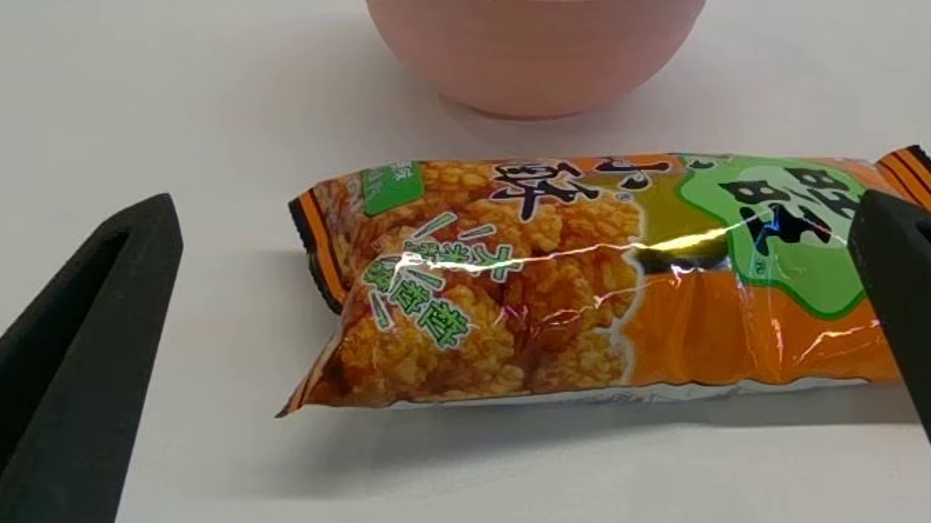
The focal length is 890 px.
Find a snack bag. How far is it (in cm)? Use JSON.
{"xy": [634, 278], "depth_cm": 23.3}
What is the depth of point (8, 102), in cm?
38.3
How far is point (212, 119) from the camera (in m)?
0.37
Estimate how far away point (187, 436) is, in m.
0.25
